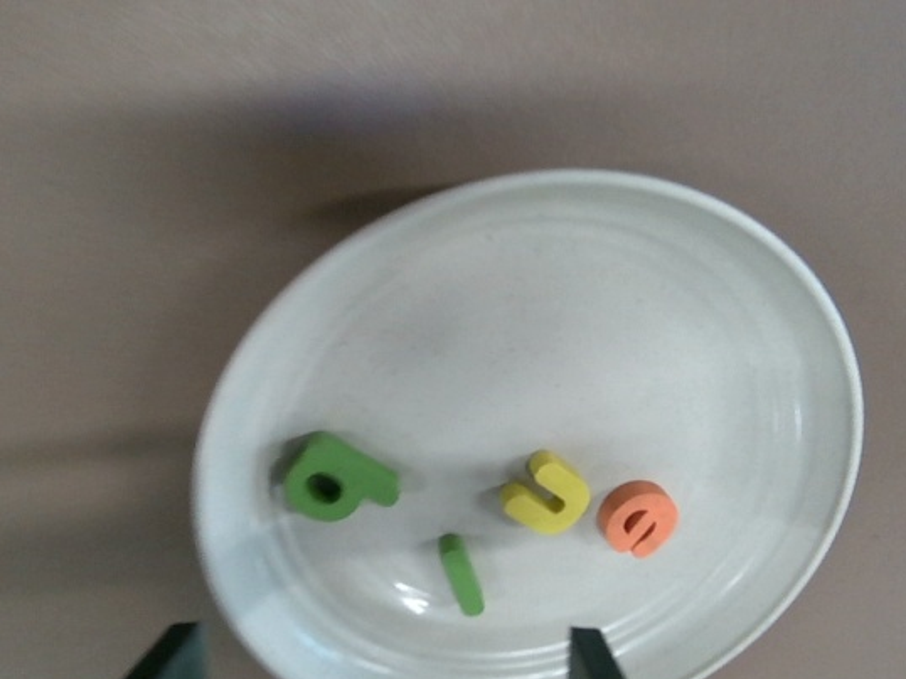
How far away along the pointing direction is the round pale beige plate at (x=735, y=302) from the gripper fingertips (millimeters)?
32 mm
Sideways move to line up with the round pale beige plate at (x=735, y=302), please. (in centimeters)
right by 9.7 cm
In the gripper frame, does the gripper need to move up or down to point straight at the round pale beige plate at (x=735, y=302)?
up
